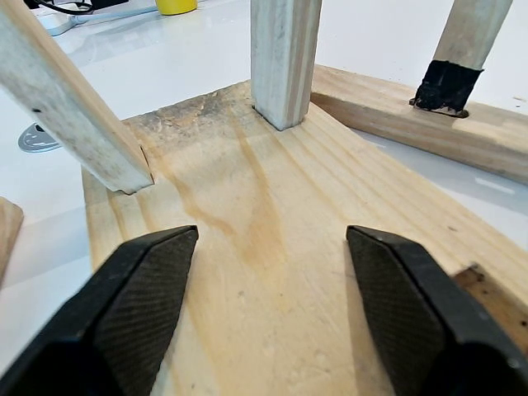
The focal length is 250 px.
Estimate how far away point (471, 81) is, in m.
0.14
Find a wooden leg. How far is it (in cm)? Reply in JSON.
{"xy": [39, 74], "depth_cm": 8.7}
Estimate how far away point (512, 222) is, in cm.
12.3
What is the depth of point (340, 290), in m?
0.09
